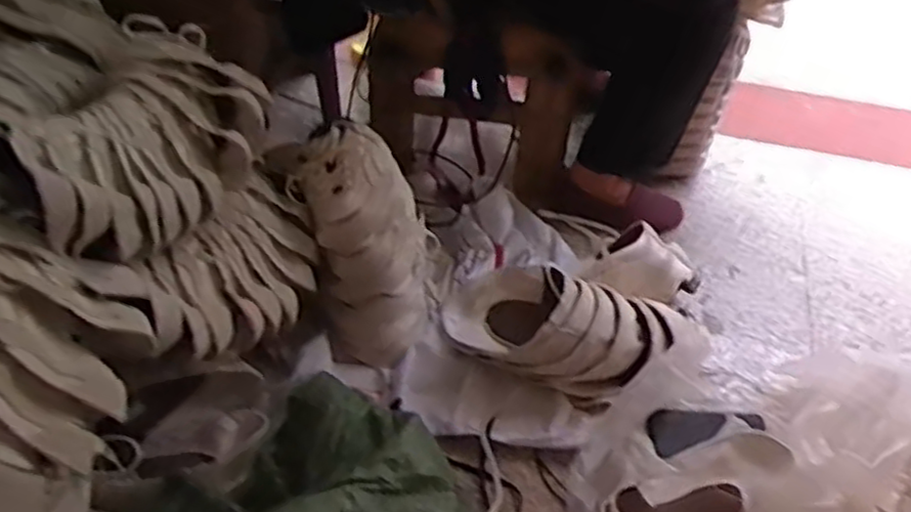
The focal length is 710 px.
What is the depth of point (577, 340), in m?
0.95
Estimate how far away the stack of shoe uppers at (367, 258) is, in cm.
104.2
